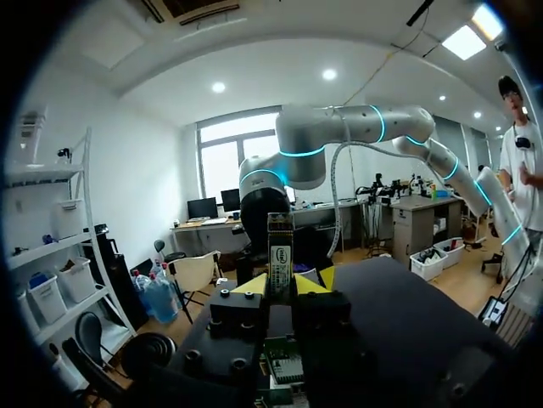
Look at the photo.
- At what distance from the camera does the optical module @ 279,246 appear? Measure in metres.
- 0.12 meters
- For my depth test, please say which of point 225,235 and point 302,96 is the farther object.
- point 225,235
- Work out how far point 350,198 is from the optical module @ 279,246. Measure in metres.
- 2.95 meters
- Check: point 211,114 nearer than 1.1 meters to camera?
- no
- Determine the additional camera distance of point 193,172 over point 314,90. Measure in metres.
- 0.78 meters
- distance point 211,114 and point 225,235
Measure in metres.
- 2.20 meters
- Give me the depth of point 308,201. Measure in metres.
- 2.88 meters
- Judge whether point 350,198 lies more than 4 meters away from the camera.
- no
